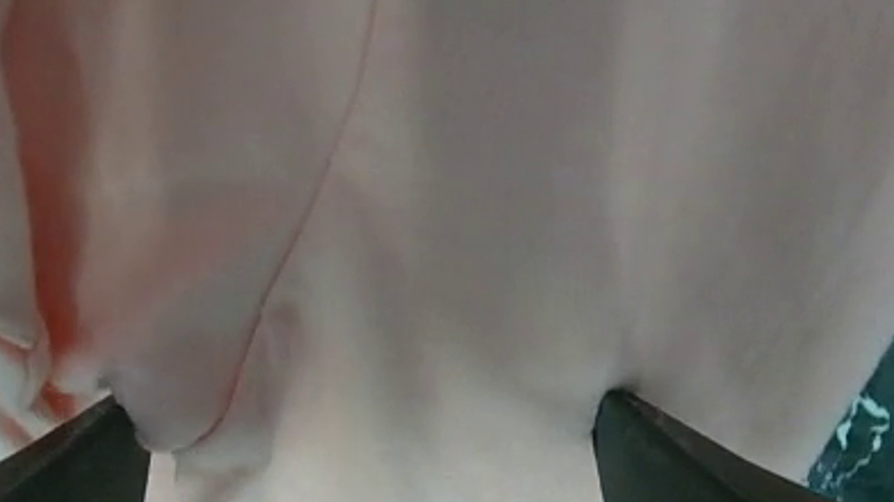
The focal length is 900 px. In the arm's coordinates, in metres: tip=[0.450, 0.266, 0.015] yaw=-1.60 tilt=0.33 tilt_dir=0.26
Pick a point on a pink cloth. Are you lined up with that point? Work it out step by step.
Pink cloth: pixel (359, 101)
Where the gripper would land: (370, 415)
Error right in the picture ≈ -0.001 m
Error up in the picture ≈ 0.054 m
Picture right, in the arm's axes = (cos(yaw), sin(yaw)) = (cos(-1.60), sin(-1.60)) = (-0.029, -1.000)
Picture up, in the arm's axes = (-sin(yaw), cos(yaw)) = (1.000, -0.029)
Move = error right · picture right + error up · picture up = -0.001 · (-0.029, -1.000) + 0.054 · (1.000, -0.029) = (0.054, -0.001) m
New position = tip + move = (0.450, 0.266) + (0.054, -0.001) = (0.504, 0.265) m
Distance to move = √(0.054² + (-0.001)²) = 0.054 m
Lined up (within 0.02 m)? 0.054 ≥ 0.02, so no
